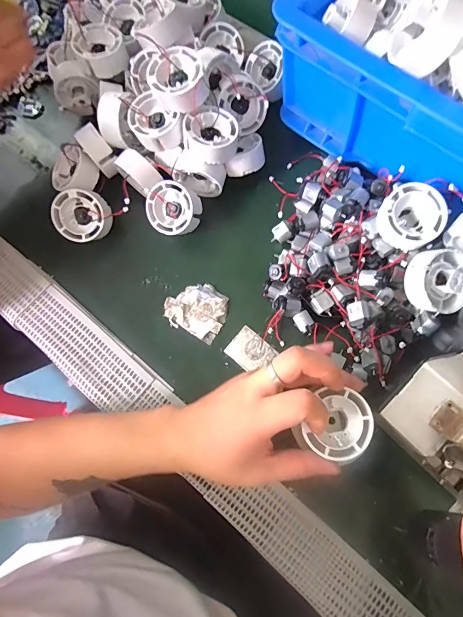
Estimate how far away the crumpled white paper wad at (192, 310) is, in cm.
38.5
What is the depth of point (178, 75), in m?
0.33
